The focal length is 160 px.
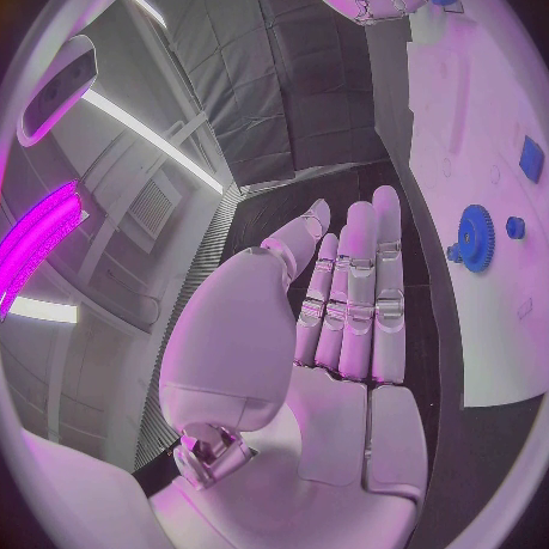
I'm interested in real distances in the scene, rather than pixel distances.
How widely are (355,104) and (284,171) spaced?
26.97 inches

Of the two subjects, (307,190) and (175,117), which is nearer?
(307,190)

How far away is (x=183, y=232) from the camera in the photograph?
160.5 centimetres

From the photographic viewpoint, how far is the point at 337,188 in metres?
0.98

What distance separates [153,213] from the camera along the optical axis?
136.5 centimetres

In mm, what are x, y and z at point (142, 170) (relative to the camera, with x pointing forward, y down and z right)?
(1116, -761, -1228)

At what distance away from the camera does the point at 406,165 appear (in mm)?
275

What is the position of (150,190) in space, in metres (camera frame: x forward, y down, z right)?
(1.296, -0.667, -1.262)

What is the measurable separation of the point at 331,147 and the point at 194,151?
2005 mm

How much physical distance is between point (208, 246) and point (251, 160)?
27.20 inches

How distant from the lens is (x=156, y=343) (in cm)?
106.4

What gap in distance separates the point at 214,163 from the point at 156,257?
57.96 inches

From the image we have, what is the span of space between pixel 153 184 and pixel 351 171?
1823 millimetres

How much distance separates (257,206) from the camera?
1290 mm

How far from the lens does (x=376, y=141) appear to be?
0.84 metres

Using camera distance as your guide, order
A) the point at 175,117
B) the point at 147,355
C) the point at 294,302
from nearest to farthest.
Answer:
the point at 294,302 → the point at 147,355 → the point at 175,117

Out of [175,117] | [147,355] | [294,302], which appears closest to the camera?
[294,302]

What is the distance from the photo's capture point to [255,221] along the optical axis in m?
1.21

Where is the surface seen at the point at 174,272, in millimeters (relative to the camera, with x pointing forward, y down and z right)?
(1379, -15, -947)

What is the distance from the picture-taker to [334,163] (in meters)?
1.07

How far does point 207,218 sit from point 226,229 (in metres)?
0.52

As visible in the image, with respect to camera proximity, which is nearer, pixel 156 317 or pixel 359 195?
pixel 359 195
